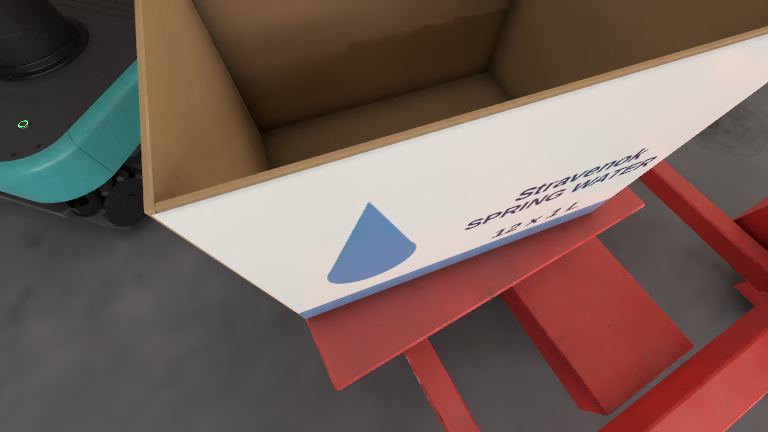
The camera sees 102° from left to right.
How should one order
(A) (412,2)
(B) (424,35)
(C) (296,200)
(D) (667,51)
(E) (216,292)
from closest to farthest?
(C) (296,200) < (D) (667,51) < (A) (412,2) < (B) (424,35) < (E) (216,292)

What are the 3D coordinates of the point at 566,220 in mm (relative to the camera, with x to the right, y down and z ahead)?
(265, 7, 451)

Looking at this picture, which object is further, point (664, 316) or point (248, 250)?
point (664, 316)

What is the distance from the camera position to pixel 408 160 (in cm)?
16.0

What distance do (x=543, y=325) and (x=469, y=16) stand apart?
0.503 metres

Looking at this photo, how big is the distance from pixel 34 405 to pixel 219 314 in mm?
338

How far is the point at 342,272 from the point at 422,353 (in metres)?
0.258

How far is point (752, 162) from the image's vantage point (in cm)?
82.5

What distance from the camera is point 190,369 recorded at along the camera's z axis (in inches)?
23.41

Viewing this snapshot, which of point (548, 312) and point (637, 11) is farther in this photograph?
point (548, 312)

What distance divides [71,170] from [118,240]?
0.214 metres

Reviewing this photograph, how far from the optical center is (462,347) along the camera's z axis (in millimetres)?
617

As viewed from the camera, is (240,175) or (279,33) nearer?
(240,175)

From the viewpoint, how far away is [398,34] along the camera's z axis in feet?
1.493

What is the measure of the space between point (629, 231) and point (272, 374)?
0.845 m

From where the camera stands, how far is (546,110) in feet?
0.548

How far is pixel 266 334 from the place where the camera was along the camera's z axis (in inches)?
24.56

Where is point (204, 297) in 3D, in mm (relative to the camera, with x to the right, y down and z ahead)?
(-377, 171, 654)

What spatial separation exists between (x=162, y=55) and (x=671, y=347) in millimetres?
742

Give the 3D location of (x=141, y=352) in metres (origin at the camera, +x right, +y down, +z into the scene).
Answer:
(-0.473, 0.266, 0.607)

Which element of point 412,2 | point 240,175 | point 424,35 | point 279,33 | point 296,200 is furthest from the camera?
point 424,35

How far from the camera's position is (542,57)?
45.8cm

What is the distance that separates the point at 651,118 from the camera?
23.1 centimetres
